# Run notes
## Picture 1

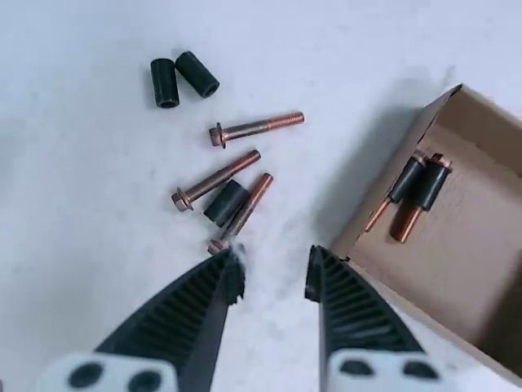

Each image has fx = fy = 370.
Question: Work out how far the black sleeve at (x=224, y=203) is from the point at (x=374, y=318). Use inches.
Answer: approximately 7.2 inches

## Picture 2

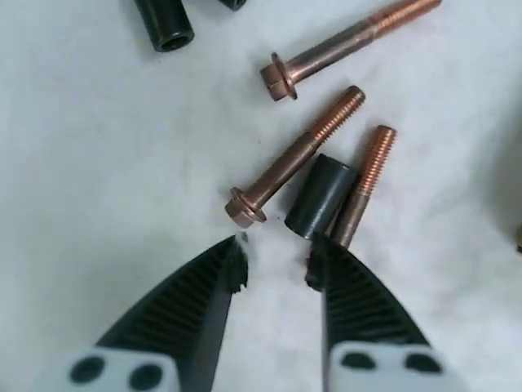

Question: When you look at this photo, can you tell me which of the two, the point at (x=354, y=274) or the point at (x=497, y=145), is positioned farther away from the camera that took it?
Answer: the point at (x=497, y=145)

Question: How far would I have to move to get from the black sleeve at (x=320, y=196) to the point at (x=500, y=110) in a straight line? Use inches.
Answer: approximately 3.2 inches

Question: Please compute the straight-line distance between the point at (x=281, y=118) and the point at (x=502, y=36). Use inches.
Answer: approximately 3.7 inches

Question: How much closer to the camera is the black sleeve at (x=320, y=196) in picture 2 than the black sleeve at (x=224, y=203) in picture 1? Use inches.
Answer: 4.6 inches

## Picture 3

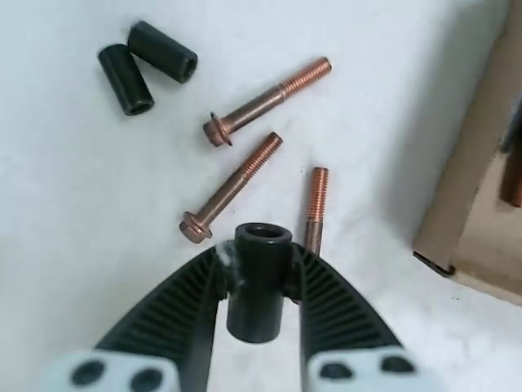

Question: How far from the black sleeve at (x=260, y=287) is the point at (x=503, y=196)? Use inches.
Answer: approximately 5.5 inches

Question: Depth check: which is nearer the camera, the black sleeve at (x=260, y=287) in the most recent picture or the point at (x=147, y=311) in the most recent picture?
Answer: the point at (x=147, y=311) in the most recent picture

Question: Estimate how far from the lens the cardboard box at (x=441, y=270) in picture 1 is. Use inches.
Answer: approximately 11.1 inches

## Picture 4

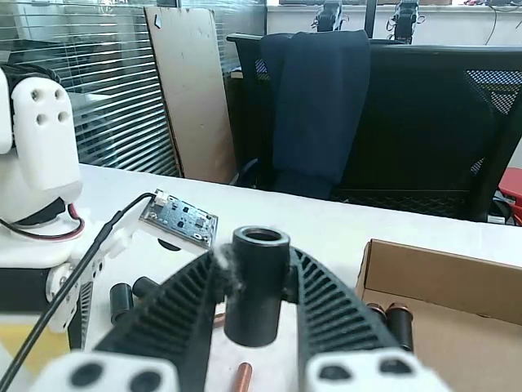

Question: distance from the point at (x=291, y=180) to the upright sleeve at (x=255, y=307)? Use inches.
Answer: approximately 15.7 inches

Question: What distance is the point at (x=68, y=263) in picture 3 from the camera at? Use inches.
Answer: approximately 8.8 inches

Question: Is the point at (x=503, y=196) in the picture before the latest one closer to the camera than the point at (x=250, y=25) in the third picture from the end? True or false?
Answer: false

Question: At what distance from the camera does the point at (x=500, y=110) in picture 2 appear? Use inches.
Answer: approximately 5.9 inches

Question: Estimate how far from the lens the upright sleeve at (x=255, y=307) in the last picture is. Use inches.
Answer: approximately 4.8 inches

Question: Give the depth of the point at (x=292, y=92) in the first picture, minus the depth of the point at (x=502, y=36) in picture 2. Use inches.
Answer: 5.9 inches

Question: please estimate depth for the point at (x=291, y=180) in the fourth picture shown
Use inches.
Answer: approximately 20.3 inches

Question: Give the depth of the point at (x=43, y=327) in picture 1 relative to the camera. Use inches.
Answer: approximately 10.6 inches

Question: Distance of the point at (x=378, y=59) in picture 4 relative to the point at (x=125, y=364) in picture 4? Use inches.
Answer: approximately 18.3 inches

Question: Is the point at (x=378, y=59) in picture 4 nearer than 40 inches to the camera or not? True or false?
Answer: true

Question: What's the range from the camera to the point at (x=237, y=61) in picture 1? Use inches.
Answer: approximately 11.7 inches

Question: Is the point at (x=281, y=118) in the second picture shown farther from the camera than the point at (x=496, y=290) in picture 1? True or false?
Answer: false

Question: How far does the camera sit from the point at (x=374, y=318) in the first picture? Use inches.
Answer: approximately 3.8 inches

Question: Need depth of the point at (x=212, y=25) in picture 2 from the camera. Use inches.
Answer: approximately 6.3 inches

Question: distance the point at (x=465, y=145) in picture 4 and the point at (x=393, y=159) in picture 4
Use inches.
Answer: approximately 4.2 inches

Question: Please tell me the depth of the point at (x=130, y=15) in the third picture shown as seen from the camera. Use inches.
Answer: approximately 8.0 inches

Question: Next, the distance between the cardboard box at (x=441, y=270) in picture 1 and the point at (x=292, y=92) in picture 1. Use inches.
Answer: approximately 7.1 inches

